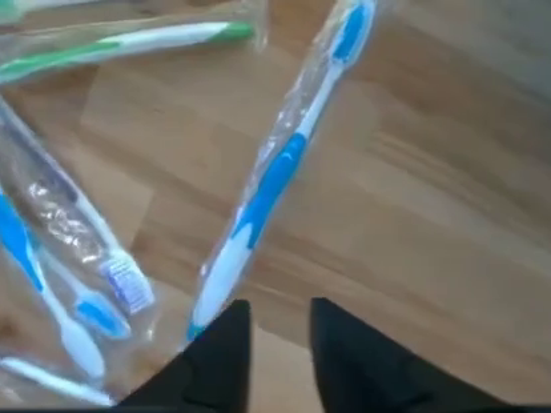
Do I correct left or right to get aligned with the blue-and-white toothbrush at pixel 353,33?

right

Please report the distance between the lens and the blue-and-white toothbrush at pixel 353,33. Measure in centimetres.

18.9 cm

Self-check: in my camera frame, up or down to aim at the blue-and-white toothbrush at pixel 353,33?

up

